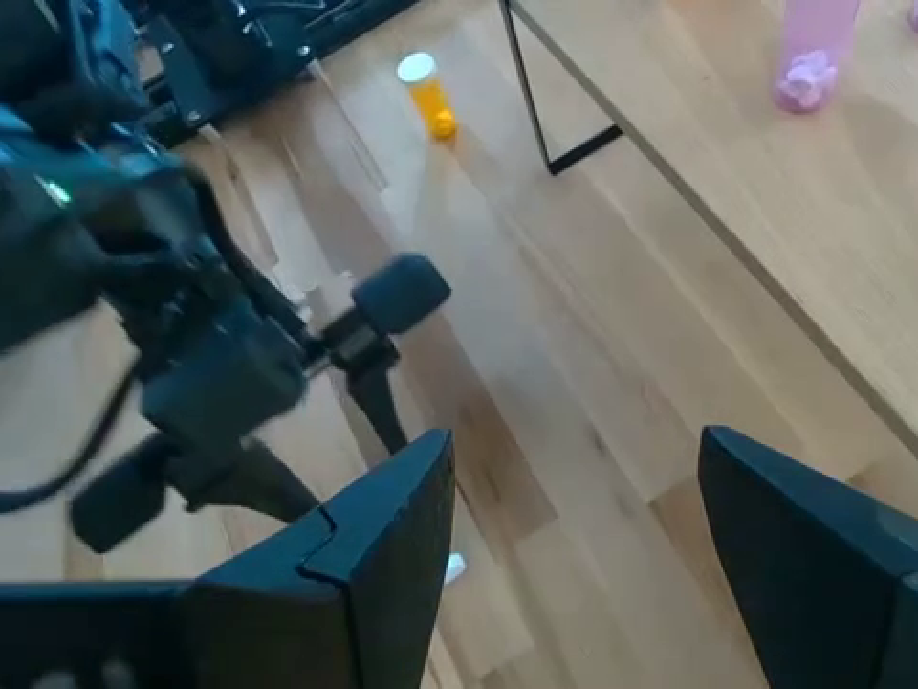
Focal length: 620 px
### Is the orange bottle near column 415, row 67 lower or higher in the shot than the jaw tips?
higher

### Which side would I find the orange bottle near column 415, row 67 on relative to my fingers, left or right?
left

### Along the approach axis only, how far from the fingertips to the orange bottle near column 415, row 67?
0.372 meters

